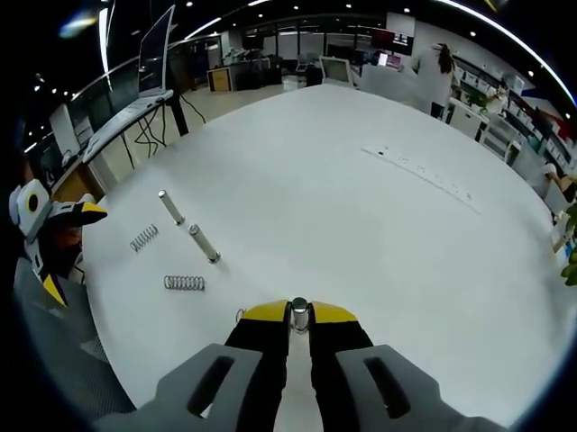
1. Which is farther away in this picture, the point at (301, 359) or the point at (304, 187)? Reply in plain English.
The point at (304, 187) is the more distant one.
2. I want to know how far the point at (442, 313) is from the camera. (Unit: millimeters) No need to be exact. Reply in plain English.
Its depth is about 152 mm.
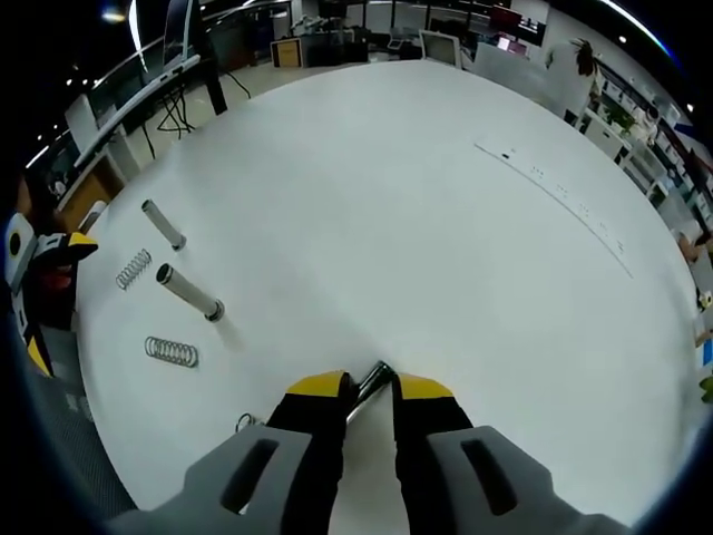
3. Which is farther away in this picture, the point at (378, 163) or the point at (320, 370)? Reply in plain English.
The point at (378, 163) is the more distant one.
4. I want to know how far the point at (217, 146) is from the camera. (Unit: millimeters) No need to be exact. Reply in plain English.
Its depth is about 259 mm.
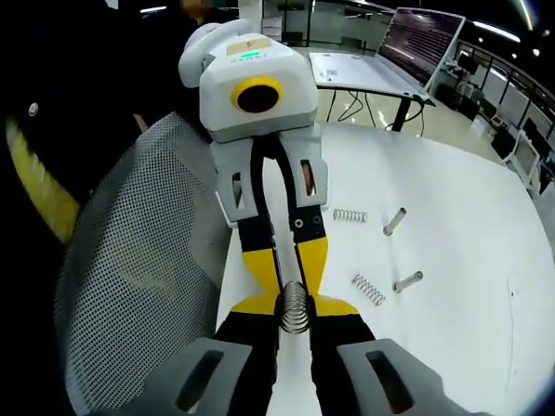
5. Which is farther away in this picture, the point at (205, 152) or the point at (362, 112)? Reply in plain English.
The point at (362, 112) is the more distant one.
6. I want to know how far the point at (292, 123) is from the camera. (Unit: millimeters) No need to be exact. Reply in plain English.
Its depth is about 126 mm.
